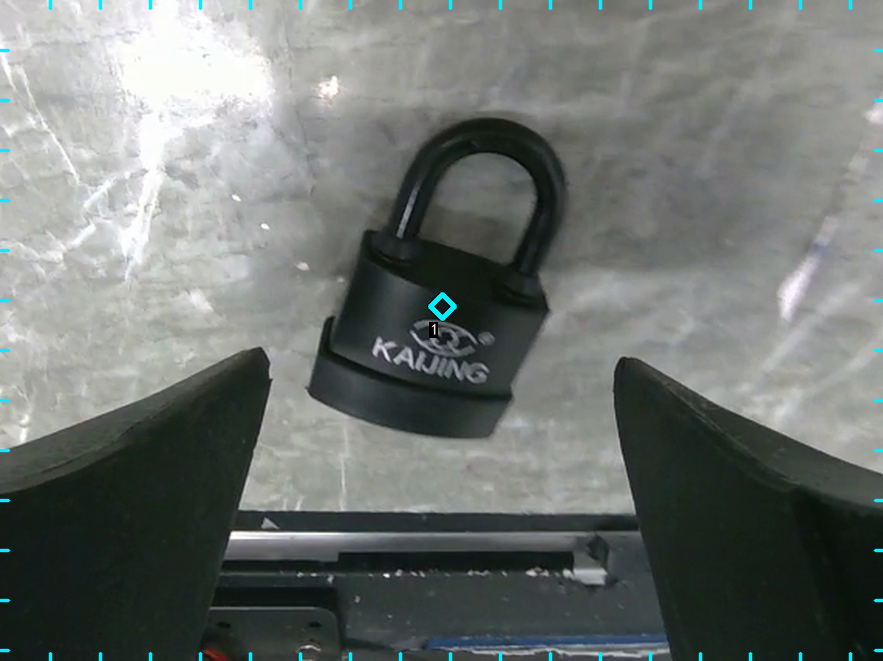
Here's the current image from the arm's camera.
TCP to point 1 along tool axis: 1.3 centimetres
